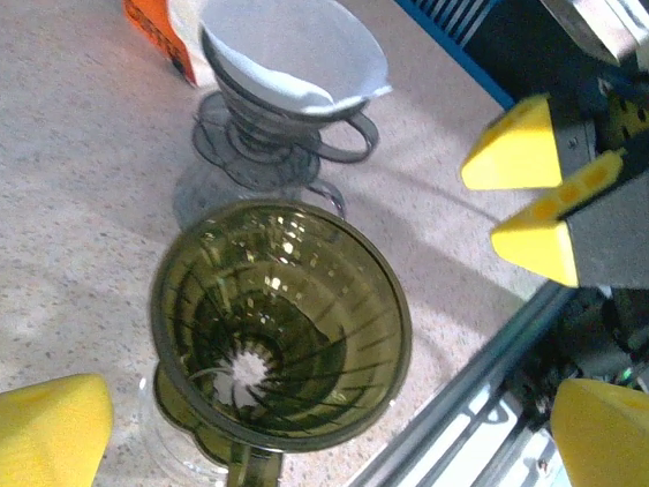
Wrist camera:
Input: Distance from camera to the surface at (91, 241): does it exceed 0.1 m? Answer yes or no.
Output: yes
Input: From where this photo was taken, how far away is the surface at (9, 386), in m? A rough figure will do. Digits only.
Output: 0.27
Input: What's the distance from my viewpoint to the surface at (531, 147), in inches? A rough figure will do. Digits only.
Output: 10
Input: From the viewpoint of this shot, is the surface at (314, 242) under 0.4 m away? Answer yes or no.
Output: yes
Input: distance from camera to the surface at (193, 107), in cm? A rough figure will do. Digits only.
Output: 45
